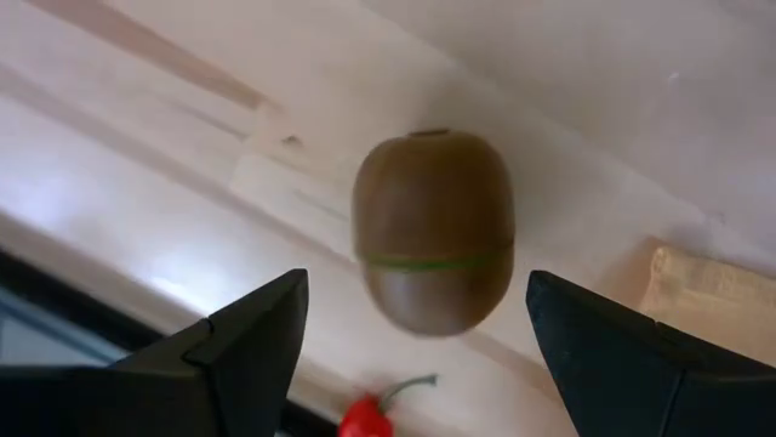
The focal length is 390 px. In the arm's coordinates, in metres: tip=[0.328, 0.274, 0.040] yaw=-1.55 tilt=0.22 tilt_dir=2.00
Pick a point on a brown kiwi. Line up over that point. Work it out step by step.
Brown kiwi: at (432, 192)
Going straight down, the gripper lands at: (427, 290)
Error right in the image ≈ 0.000 m
Error up in the image ≈ 0.027 m
Image right, in the arm's axes = (cos(yaw), sin(yaw)) = (cos(-1.55), sin(-1.55)) = (0.021, -1.000)
Image up, in the arm's axes = (-sin(yaw), cos(yaw)) = (1.000, 0.021)
Move = error right * image right + error up * image up = 0.000 * (0.021, -1.000) + 0.027 * (1.000, 0.021) = (0.027, 0.001) m
Target = tip + move = (0.328, 0.274) + (0.027, 0.001) = (0.355, 0.275) m
Length of the move = sqrt(0.027^2 + 0.001^2) = 0.027 m
Lined up already (within 0.02 m)? 0.027 >= 0.02, so no
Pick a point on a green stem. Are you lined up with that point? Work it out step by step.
Green stem: at (424, 380)
Going straight down, the gripper lands at: (427, 290)
Error right in the image ≈ -0.005 m
Error up in the image ≈ -0.080 m
Image right, in the arm's axes = (cos(yaw), sin(yaw)) = (cos(-1.55), sin(-1.55)) = (0.021, -1.000)
Image up, in the arm's axes = (-sin(yaw), cos(yaw)) = (1.000, 0.021)
Move = error right * image right + error up * image up = -0.005 * (0.021, -1.000) + (-0.080) * (1.000, 0.021) = (-0.080, 0.003) m
Target = tip + move = (0.328, 0.274) + (-0.080, 0.003) = (0.248, 0.277) m
Length of the move = sqrt((-0.080)^2 + 0.003^2) = 0.080 m
Lined up (within 0.02 m)? 0.080 >= 0.02, so no
